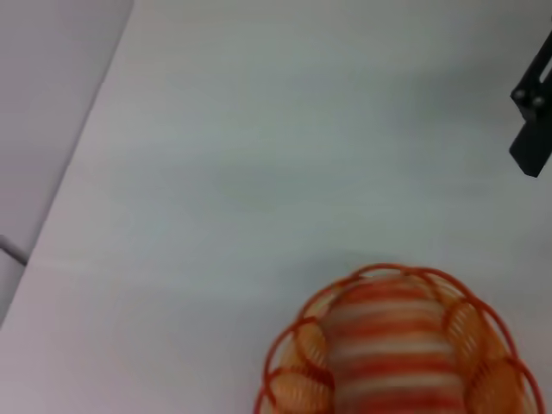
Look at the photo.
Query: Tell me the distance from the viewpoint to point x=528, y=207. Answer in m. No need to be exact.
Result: 0.33 m
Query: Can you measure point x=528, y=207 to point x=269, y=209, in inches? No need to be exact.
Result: 6 in
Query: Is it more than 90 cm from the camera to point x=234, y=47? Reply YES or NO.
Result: NO
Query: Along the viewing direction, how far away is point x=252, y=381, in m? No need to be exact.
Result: 0.31 m
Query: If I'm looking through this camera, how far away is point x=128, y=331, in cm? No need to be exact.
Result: 34 cm
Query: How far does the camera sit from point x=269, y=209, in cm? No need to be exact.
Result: 37 cm
